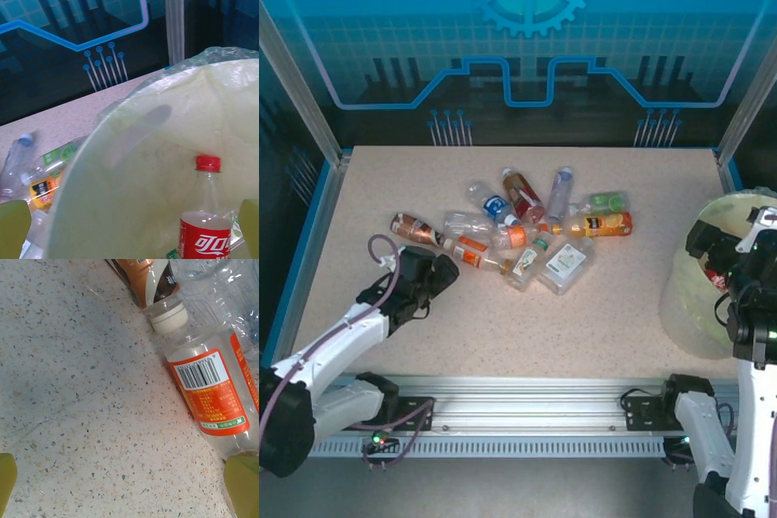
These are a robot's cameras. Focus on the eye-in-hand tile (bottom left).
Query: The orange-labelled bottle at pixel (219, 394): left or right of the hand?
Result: Right.
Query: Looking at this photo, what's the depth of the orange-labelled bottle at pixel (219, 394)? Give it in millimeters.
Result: Around 163 mm.
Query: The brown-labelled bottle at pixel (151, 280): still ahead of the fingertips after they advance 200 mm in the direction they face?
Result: No.
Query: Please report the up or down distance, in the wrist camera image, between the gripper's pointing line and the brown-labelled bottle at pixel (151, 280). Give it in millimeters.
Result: 73 mm up.
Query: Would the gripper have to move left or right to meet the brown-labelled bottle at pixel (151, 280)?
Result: Right.
